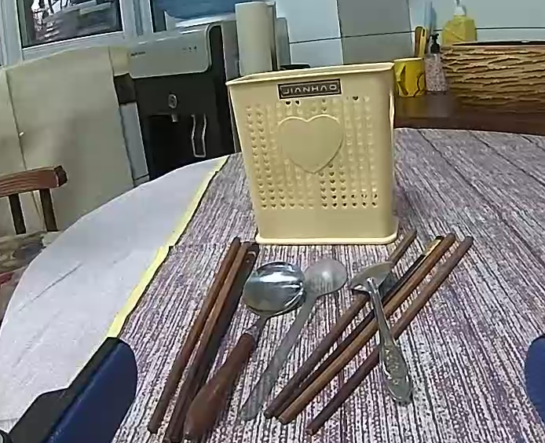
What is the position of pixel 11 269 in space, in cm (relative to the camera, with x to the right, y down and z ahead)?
(-45.5, 8.6, 74.9)

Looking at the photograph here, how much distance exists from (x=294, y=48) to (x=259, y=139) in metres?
0.854

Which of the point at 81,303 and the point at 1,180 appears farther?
the point at 1,180

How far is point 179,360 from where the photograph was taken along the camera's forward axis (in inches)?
11.77

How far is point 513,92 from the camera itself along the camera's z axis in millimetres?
859

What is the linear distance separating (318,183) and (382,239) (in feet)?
0.249

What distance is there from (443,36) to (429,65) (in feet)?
0.336

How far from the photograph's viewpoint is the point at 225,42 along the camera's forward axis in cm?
101.8

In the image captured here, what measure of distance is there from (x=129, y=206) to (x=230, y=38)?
55.9cm

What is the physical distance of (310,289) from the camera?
35.9 cm

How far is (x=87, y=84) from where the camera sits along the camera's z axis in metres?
1.135

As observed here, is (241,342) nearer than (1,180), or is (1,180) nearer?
(241,342)

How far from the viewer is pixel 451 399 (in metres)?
0.231

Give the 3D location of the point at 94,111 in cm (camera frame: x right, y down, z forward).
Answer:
(-46.2, -27.4, 116.3)

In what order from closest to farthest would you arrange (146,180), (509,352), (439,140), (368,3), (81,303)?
(509,352)
(81,303)
(439,140)
(368,3)
(146,180)

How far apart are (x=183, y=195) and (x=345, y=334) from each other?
38.7 cm

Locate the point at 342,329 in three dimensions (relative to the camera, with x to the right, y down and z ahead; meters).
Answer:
(0.045, 0.071, 0.309)

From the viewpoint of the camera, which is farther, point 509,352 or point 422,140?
point 422,140

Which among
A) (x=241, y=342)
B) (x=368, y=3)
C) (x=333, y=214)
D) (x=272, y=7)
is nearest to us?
(x=241, y=342)

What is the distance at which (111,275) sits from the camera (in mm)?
438

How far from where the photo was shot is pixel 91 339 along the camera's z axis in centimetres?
33.7

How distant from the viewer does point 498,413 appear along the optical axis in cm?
21.3

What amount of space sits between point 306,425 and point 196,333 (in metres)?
0.118
